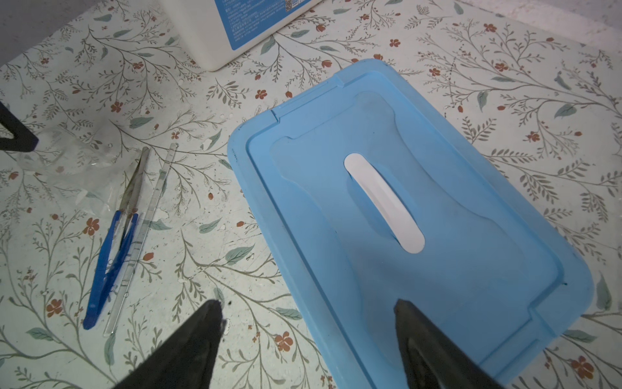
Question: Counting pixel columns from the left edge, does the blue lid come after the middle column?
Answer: yes

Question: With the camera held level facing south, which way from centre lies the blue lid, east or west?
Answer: west

